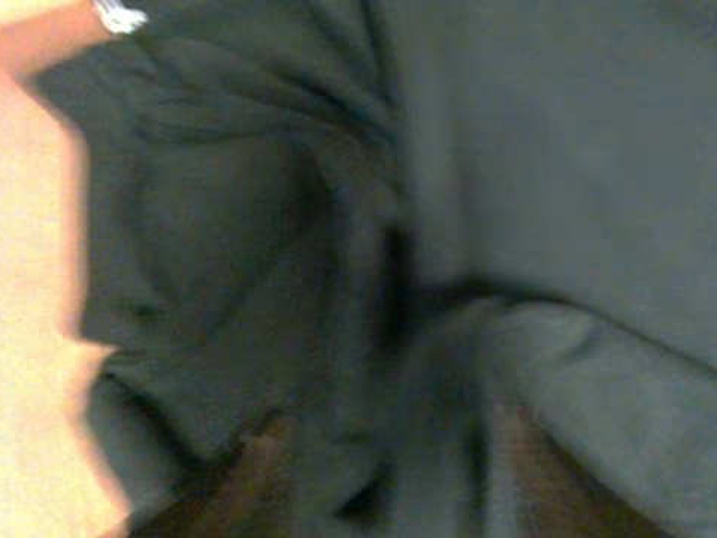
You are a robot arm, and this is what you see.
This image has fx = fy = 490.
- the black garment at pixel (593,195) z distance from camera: 0.22 metres
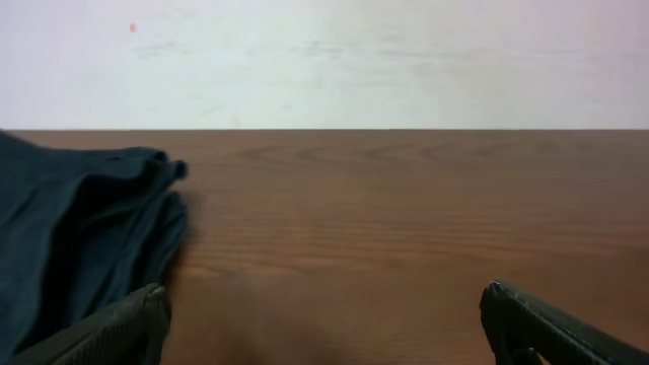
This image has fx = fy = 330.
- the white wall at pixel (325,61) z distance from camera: 0.56 metres
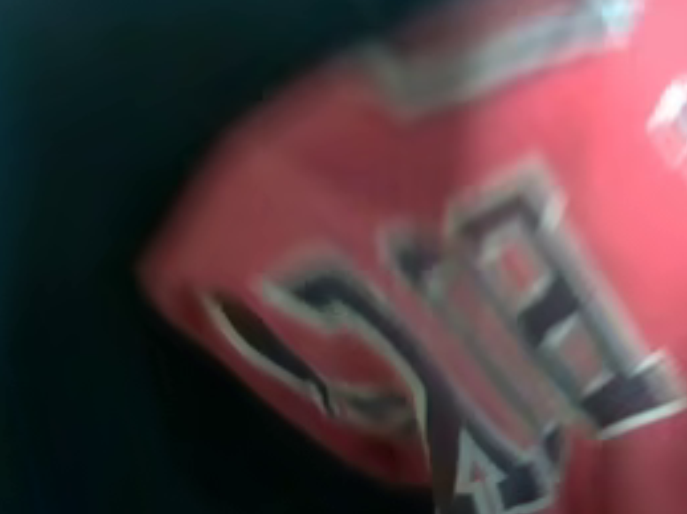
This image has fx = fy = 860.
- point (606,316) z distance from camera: 0.13 metres
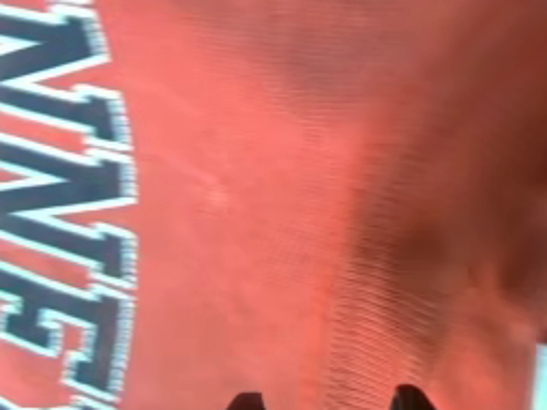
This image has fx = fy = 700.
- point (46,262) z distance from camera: 0.14 metres
